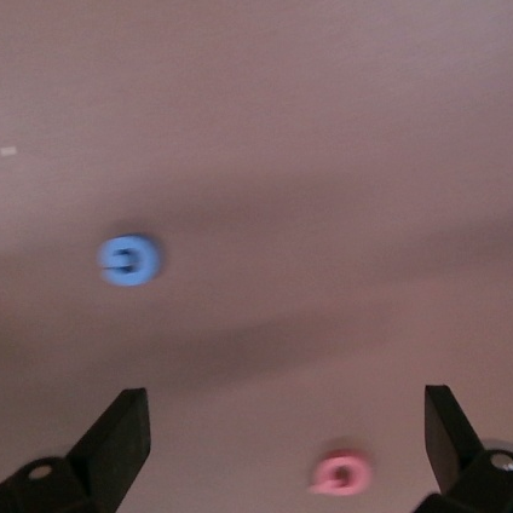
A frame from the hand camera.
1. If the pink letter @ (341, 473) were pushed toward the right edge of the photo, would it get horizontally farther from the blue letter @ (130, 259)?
Yes
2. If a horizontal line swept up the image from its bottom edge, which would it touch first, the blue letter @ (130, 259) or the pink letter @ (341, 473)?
The pink letter
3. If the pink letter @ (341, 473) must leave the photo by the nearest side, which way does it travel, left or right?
Right
